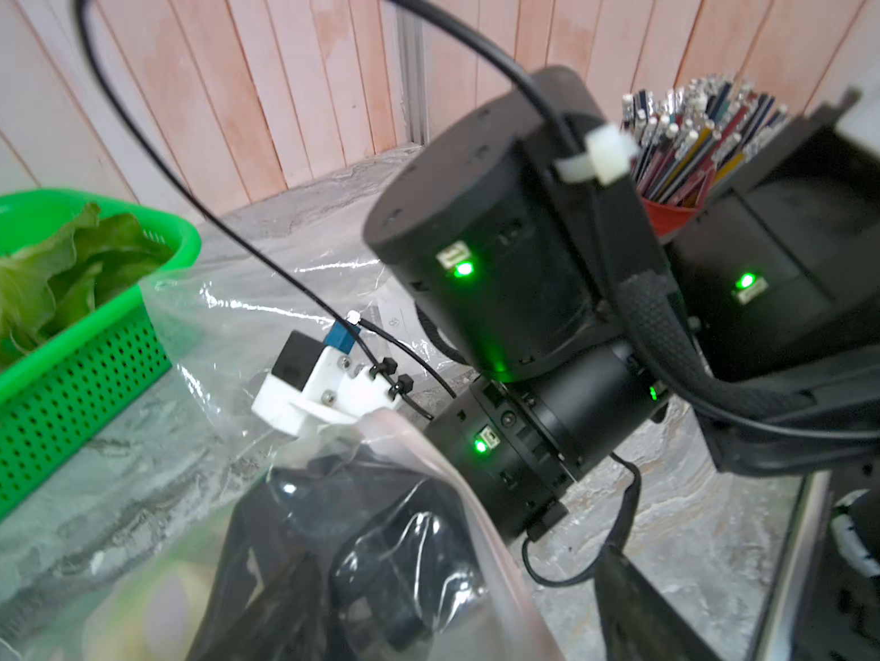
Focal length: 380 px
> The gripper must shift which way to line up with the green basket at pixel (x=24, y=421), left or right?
My answer: left.
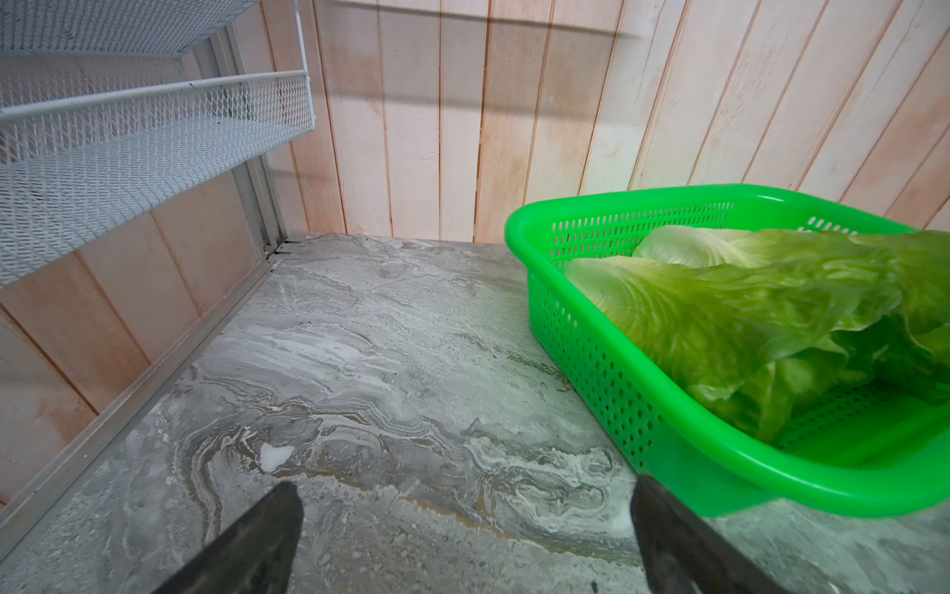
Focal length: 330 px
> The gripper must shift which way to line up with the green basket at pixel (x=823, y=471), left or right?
My answer: right.
